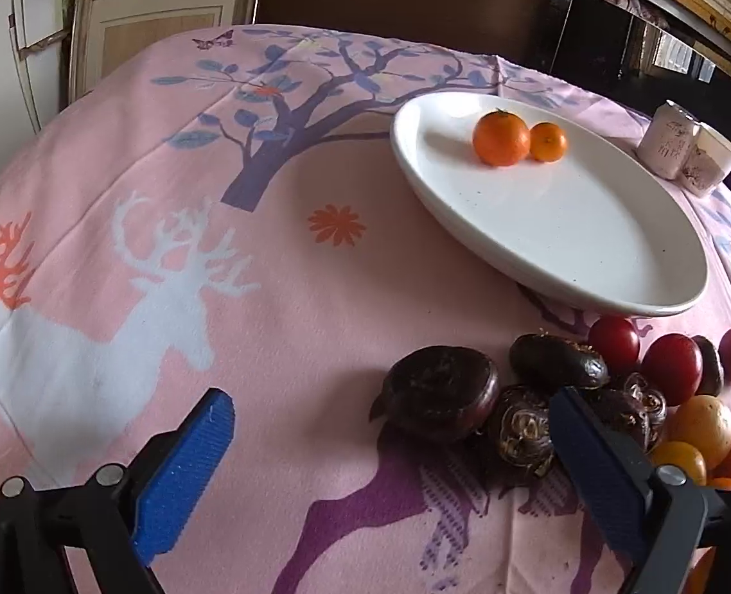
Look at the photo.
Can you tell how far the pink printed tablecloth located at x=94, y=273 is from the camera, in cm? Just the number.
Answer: 17.1
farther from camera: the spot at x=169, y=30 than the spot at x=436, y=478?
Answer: Yes.
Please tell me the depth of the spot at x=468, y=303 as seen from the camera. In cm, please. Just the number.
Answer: 20.1
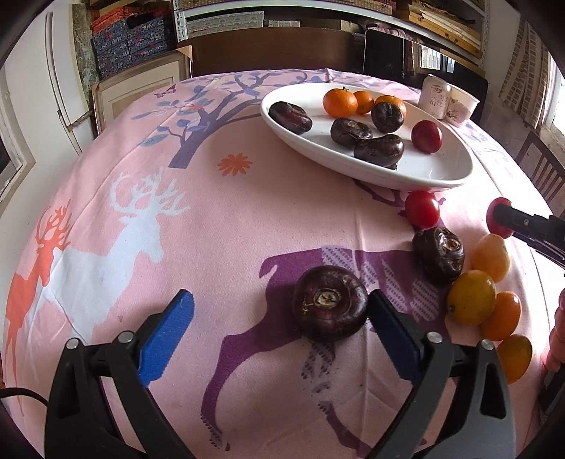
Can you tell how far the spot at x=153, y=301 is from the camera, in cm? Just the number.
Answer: 11.6
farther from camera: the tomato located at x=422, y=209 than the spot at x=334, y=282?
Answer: Yes.
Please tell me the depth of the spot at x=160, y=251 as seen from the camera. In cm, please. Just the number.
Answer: 13.8
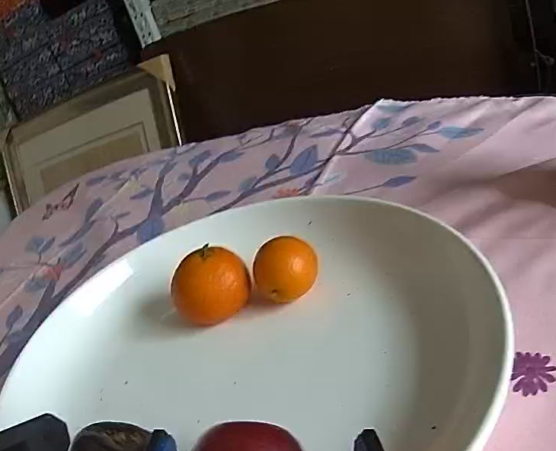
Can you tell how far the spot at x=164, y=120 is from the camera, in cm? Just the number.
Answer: 116.4
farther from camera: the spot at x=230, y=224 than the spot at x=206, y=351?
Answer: Yes.
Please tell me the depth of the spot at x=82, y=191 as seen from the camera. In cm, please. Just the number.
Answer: 58.7
